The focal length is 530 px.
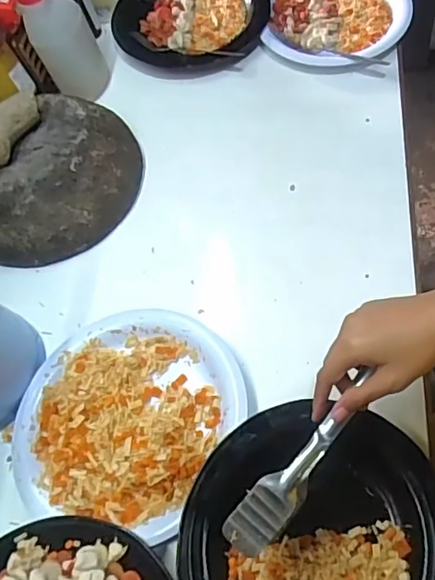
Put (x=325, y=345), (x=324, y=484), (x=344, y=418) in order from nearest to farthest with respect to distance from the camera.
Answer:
(x=344, y=418), (x=324, y=484), (x=325, y=345)

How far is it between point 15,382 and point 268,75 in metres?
0.482

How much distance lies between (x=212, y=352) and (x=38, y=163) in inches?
11.86

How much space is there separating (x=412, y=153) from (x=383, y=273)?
119.3 cm

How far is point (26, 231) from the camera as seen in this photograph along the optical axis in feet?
2.063

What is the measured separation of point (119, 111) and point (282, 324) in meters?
0.383

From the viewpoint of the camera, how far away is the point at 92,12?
79.6 centimetres

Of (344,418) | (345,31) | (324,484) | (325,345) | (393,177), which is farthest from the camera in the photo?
(345,31)

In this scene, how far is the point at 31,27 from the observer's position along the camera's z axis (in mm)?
663

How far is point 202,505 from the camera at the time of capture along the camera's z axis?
49.2 cm

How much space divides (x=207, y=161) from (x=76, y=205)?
165mm

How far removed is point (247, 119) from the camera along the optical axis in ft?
2.248

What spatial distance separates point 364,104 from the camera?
2.166 ft

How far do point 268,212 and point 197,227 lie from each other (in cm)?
8.6

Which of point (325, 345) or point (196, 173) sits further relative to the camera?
point (196, 173)

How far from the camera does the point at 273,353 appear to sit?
21.96 inches

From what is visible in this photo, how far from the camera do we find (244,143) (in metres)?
0.672

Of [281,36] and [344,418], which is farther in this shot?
[281,36]

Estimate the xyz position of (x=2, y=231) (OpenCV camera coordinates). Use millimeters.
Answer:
(-231, -68, 634)

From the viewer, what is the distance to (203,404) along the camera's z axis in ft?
1.779

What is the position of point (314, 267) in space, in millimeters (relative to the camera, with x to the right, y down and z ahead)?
(110, -26, 590)

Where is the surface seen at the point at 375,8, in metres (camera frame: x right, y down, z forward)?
(0.224, -0.401, 0.710)
